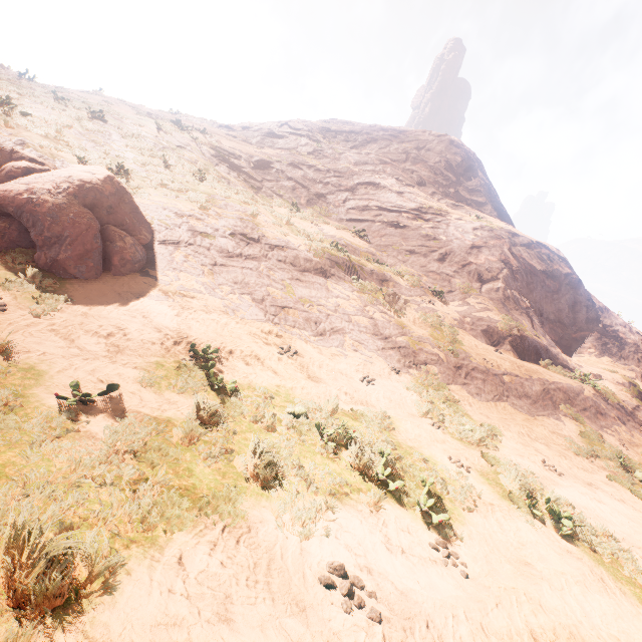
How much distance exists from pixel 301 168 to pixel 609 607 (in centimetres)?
2845

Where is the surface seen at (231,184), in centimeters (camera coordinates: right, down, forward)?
(-562, -857, 2009)

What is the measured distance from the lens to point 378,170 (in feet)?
101

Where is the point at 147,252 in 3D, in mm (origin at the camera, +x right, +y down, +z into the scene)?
(-5774, -2293, 10711)

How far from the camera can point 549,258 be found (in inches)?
1000

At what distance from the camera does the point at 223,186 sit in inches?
731

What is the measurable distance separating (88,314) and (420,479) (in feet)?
27.0

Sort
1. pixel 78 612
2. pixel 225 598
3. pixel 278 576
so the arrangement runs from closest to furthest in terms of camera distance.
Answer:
pixel 78 612, pixel 225 598, pixel 278 576

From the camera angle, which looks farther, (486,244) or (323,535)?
(486,244)

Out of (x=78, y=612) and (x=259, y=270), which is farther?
(x=259, y=270)

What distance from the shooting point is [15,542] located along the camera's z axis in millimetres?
2441

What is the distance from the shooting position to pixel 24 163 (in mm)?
9688

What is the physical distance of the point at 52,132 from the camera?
44.0 ft

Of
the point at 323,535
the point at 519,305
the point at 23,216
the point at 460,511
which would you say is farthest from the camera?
the point at 519,305

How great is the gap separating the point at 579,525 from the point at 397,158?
34.4 m

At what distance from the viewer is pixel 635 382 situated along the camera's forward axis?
19.6 m

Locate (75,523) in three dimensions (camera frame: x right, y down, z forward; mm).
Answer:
(-2401, 1979, 3143)

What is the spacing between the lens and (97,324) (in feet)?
24.7

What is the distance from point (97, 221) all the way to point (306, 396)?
7777 mm

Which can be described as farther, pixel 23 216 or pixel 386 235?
pixel 386 235

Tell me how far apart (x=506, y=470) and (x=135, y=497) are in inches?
323

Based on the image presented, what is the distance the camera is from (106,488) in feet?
12.1

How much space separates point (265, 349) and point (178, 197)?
8.85m
